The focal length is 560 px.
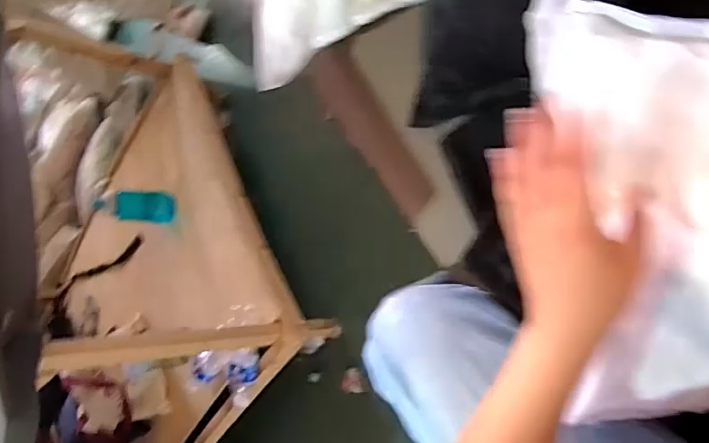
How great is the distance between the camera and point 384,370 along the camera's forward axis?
56.3cm

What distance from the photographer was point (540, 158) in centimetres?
34.2

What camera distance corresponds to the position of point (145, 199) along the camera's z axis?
139.2cm

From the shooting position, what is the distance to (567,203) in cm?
32.8

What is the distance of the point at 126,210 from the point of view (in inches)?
53.57

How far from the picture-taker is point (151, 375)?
1.38 meters

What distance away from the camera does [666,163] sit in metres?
0.34

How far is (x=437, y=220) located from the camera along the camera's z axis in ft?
2.41

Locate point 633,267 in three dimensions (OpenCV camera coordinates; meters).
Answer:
(0.178, 0.028, 0.326)

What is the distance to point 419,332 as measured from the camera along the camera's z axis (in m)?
0.53

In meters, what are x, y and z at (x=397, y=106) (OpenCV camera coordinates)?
(0.054, -0.161, 0.778)
